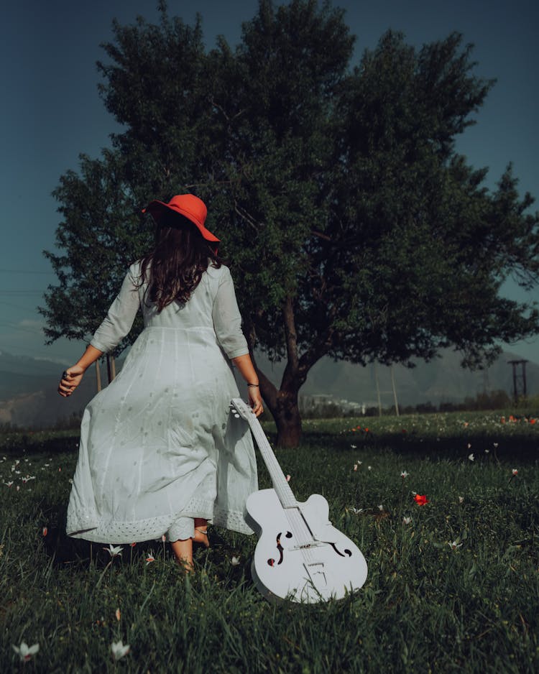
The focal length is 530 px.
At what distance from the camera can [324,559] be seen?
106 inches

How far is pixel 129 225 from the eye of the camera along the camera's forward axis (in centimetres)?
1058

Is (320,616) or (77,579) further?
(77,579)

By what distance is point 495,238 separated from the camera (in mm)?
13281

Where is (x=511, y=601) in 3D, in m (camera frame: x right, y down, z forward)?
(1.21, 1.33, 2.68)

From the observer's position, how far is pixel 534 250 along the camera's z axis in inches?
527

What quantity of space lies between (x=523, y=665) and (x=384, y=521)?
2177 millimetres

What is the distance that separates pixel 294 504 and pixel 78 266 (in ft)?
30.9

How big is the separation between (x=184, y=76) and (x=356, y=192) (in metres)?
4.37

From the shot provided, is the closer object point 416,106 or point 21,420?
point 416,106

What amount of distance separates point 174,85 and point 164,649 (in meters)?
11.1

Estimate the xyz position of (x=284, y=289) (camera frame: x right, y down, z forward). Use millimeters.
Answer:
(282, -916, 10250)

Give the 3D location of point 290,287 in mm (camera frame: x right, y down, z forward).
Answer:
(434, -1023, 10953)

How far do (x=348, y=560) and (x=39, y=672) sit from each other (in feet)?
4.78

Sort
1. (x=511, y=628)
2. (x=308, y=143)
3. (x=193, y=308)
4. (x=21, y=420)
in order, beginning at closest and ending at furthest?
1. (x=511, y=628)
2. (x=193, y=308)
3. (x=308, y=143)
4. (x=21, y=420)

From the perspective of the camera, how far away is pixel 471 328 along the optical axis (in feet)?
42.4

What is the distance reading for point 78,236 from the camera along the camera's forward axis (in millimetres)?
11117

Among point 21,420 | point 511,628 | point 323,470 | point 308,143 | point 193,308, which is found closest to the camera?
point 511,628

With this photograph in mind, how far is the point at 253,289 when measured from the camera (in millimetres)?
10125

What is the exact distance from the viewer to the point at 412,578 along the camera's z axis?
3.07 metres

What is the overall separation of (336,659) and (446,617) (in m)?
0.70

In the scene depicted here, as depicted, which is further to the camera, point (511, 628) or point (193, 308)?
point (193, 308)

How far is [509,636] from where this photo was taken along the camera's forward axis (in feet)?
7.42
